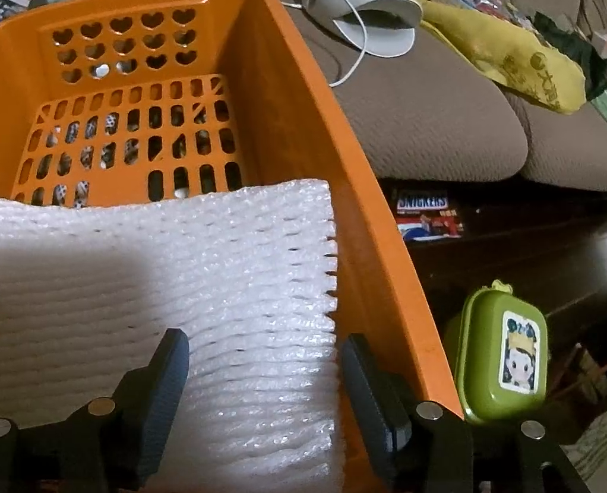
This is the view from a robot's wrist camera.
distance from pixel (x=225, y=186) to the candy pack @ (x=429, y=217) is roughly 0.755 m
distance from pixel (x=437, y=210) to pixel (x=92, y=123) is roughly 0.837 m
distance from pixel (x=287, y=72) to pixel (x=344, y=277) is roughly 0.117 m
